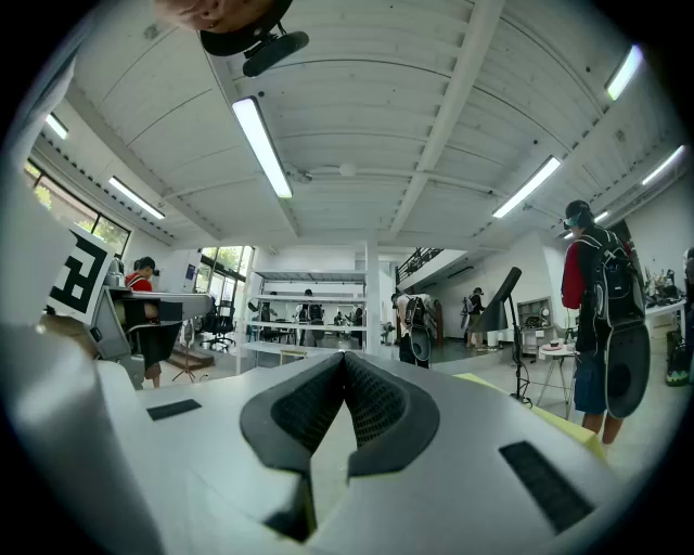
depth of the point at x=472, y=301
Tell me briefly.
Close to 3.67 meters.
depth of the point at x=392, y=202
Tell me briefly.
Close to 2.38 meters.
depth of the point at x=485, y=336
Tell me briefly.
Close to 3.44 meters.
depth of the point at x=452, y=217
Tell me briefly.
Close to 2.56 meters.
